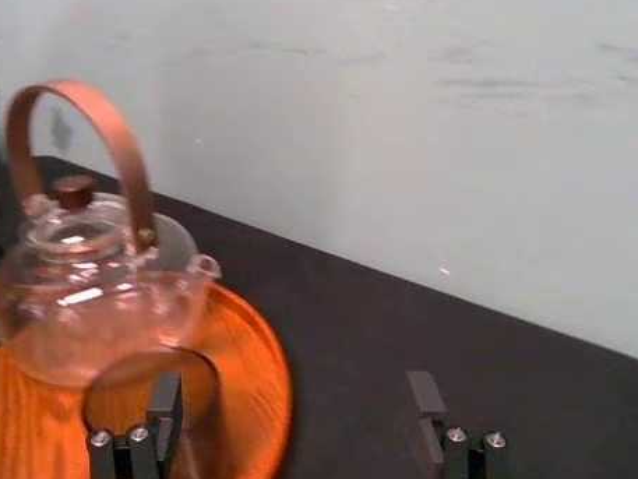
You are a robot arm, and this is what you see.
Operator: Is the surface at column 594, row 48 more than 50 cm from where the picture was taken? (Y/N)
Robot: N.
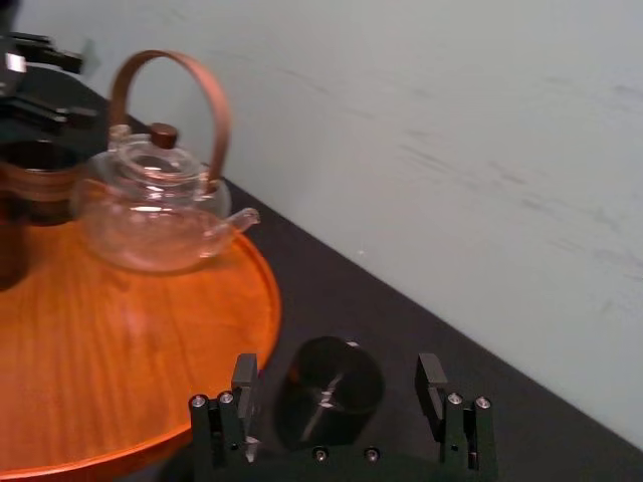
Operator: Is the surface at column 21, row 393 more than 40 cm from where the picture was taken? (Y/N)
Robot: N.
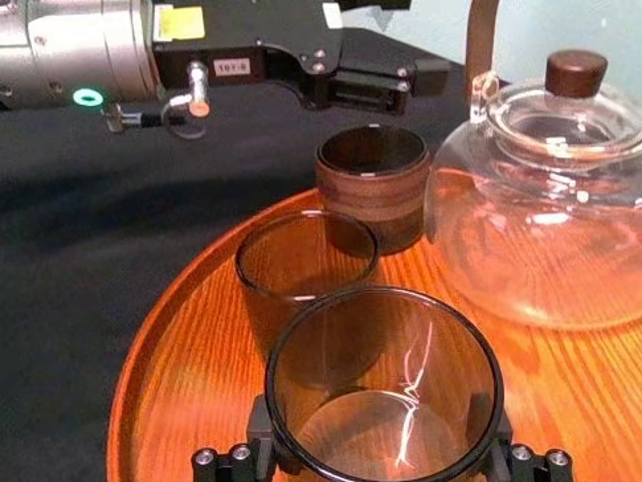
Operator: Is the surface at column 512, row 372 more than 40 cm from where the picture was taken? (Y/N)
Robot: N.
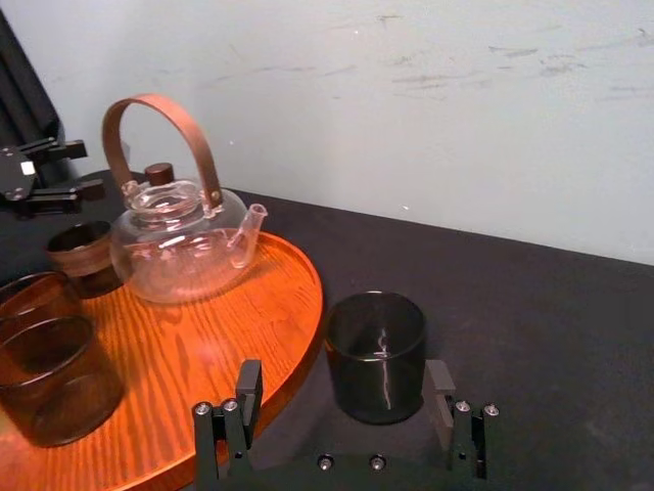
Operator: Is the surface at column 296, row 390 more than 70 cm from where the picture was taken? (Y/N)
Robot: N.
